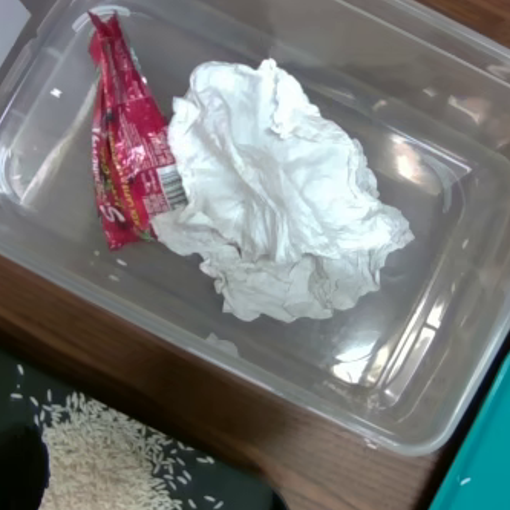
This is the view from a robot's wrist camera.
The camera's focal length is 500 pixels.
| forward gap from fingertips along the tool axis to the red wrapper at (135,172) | 0.22 meters |
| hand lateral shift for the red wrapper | left: 0.09 meters |
